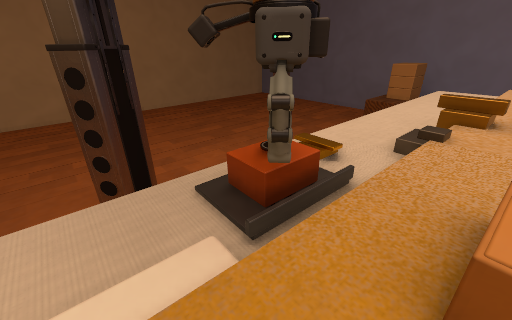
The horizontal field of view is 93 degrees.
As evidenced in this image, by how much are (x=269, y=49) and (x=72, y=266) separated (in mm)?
275

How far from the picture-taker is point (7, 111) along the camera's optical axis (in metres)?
3.127

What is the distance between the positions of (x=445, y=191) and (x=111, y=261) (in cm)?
36.0

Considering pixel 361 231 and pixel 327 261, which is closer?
pixel 327 261

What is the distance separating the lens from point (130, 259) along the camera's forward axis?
0.762ft

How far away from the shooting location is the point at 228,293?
0.541 ft

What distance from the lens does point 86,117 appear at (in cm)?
70.3

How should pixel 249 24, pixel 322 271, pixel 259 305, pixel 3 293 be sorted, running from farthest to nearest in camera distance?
pixel 249 24 > pixel 3 293 > pixel 322 271 > pixel 259 305

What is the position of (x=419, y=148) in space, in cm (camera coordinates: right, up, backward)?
(26.4, 1.9, -39.1)

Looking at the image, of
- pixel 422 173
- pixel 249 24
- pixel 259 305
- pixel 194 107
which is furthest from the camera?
pixel 249 24

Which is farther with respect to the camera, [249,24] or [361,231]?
[249,24]

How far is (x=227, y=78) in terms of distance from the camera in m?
5.007

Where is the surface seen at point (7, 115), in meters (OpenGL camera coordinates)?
(-3.213, 0.575, -3.138)

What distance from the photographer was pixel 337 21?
385.1 centimetres

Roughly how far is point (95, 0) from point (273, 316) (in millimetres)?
857

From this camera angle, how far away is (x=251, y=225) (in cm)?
23.8

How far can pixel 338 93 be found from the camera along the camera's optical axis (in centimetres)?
418.5

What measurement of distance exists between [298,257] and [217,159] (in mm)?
2091

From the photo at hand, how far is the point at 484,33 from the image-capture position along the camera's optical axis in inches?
103.88

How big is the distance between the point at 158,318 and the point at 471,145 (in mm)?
498

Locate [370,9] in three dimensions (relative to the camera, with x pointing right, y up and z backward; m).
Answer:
(1.622, 2.132, -3.438)

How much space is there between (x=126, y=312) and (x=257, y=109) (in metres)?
4.022

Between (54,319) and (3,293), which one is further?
(3,293)
